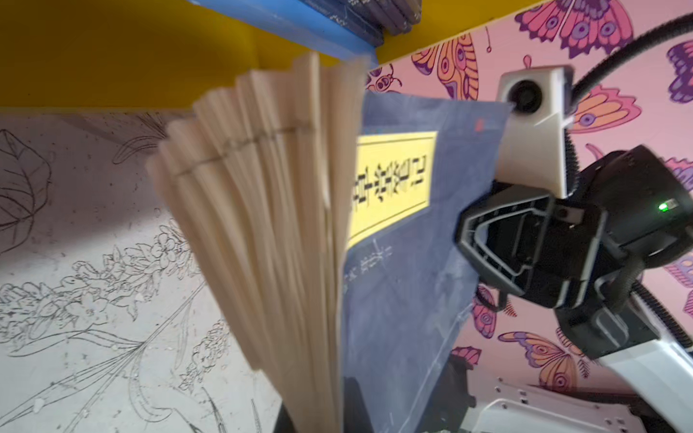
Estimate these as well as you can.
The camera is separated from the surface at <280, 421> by 7.4 cm.
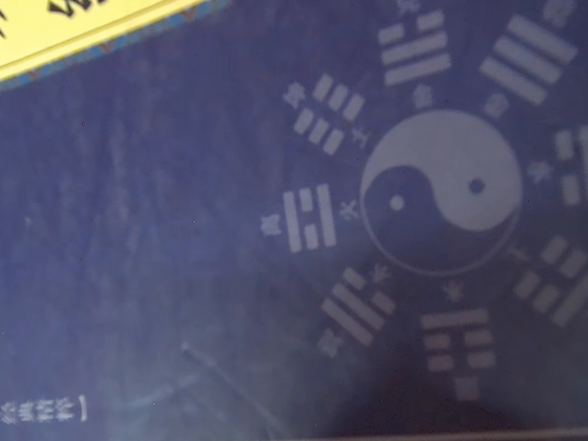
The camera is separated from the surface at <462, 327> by 6.5 cm.
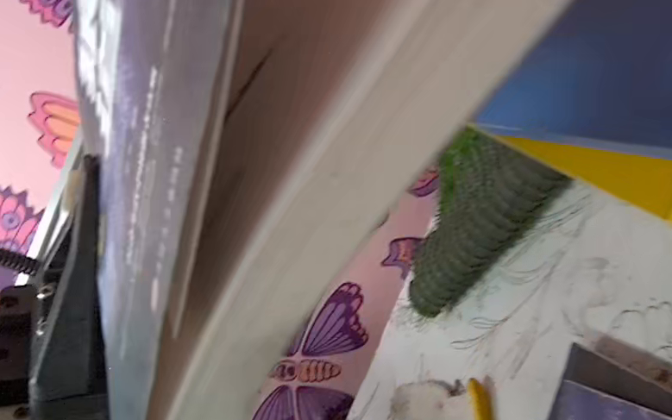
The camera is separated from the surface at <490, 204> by 48.1 cm.
